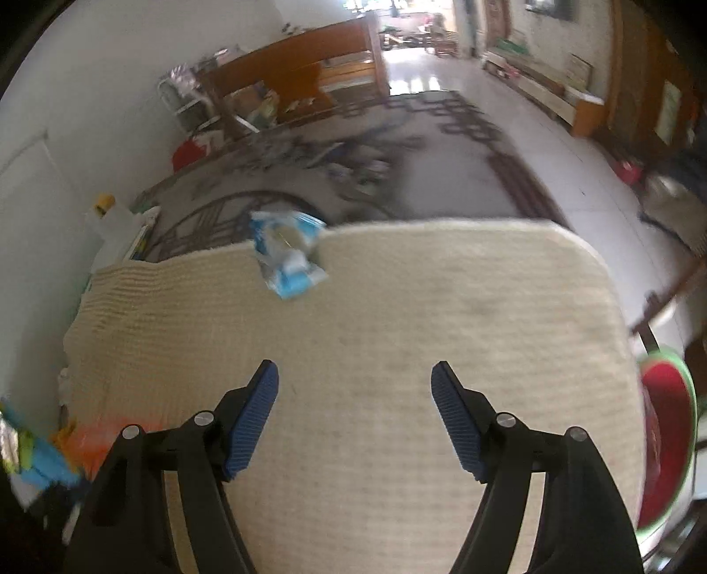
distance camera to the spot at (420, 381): 18.1 centimeters
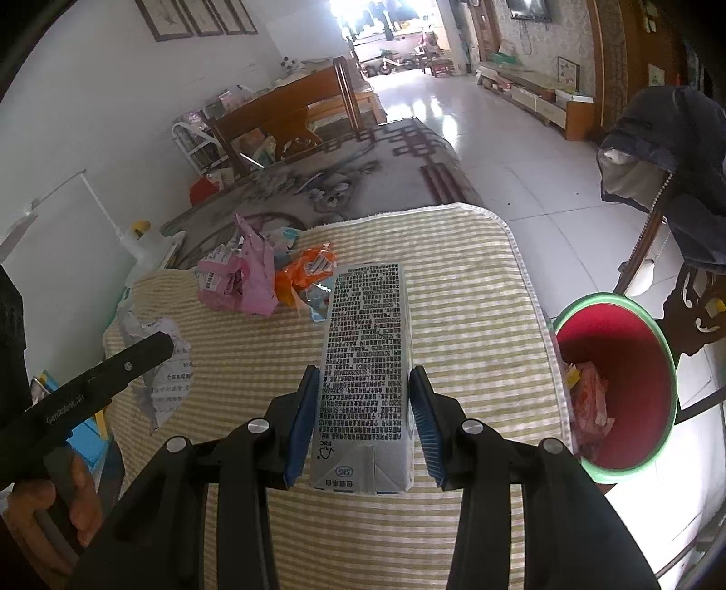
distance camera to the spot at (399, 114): 254.7 centimeters
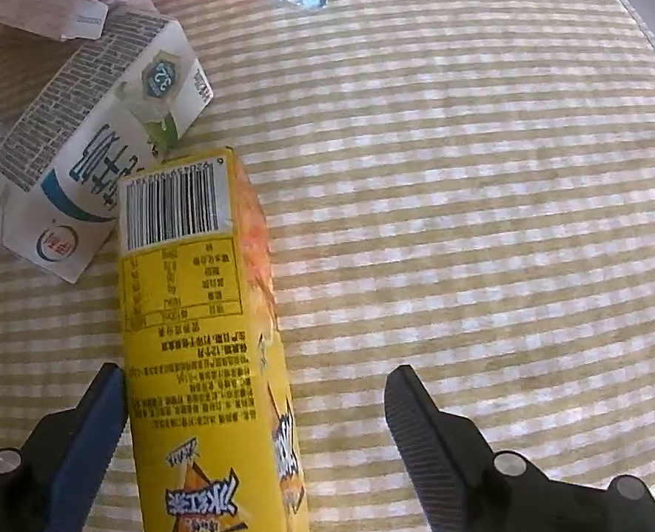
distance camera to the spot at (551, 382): 15.3 centimeters
